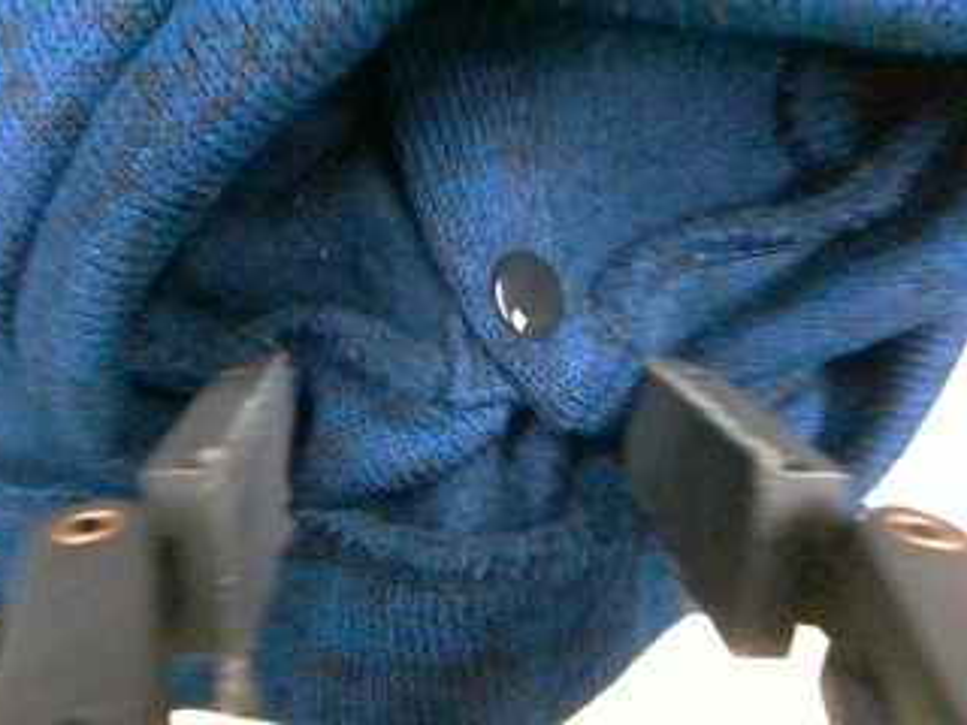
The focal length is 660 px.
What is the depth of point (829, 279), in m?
0.088
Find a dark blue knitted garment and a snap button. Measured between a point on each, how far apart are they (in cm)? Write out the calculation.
Dark blue knitted garment: pixel (397, 194), depth ≈ 9.3 cm
Snap button: pixel (527, 291), depth ≈ 9.1 cm
Gap across the image ≈ 2.3 cm
Depth gap = 9.3 − 9.1 = 0.2 cm
Distance = √(gap across the image² + depth gap²) = √(2.3² + 0.2²) = 2.3 cm
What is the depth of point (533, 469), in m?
0.097
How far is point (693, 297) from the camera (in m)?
0.091
